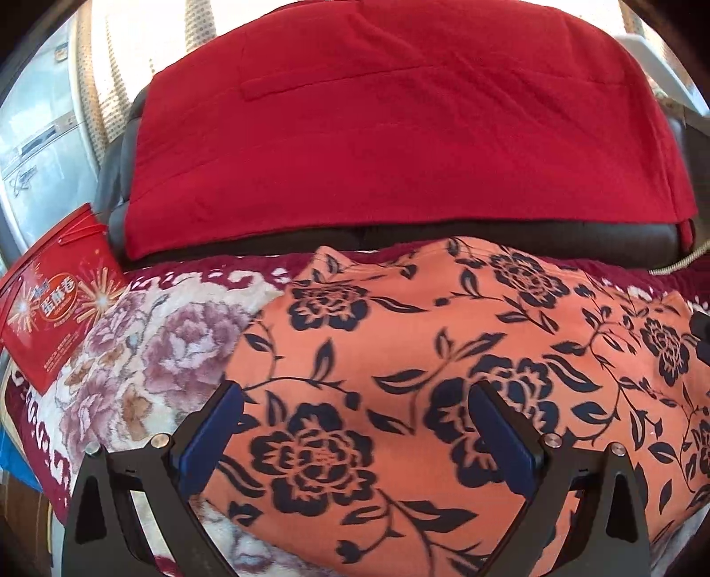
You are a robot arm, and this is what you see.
Which is at a greater distance from the camera, the spot at [440, 433] or the spot at [397, 191]?
Answer:
The spot at [397, 191].
How distant is the spot at [484, 473] from the spot at [226, 235]?
Answer:
About 446 millimeters.
Which one is closer up, the spot at [479, 368] or the spot at [226, 235]?
Answer:
The spot at [479, 368].
Which is farther away in this picture, the spot at [484, 473] or the spot at [192, 243]?
Answer:
The spot at [192, 243].
distance camera the spot at [245, 350]
Answer:
About 192 millimeters.
Estimate how far the spot at [397, 191] lies from the spot at [440, 433] in the physical scene.
Answer:
About 299 millimeters.
Can you estimate how far the spot at [479, 368] is from the spot at [245, 350]?
Answer:
About 161 millimeters.
